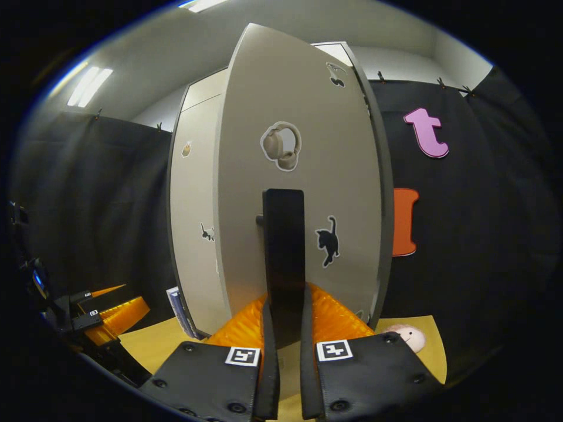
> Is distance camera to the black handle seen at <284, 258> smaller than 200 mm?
yes
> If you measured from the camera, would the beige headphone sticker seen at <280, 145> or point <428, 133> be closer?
beige headphone sticker seen at <280, 145>
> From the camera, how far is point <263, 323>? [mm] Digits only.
91
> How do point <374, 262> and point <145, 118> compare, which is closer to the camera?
point <374, 262>
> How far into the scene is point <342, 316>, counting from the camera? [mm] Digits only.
88
